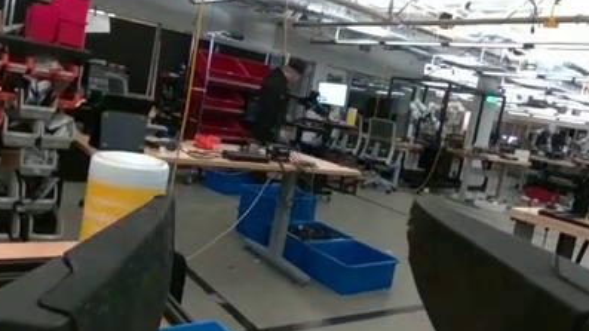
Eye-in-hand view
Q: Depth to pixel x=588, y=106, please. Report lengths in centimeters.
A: around 521.3 cm
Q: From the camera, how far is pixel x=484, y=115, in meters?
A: around 5.452 m
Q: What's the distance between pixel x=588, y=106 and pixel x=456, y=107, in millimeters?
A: around 1245 mm
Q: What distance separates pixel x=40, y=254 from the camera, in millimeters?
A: around 736 mm
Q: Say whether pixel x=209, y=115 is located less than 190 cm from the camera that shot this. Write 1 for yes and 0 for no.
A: 0
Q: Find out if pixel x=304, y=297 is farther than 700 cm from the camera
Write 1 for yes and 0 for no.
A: 0
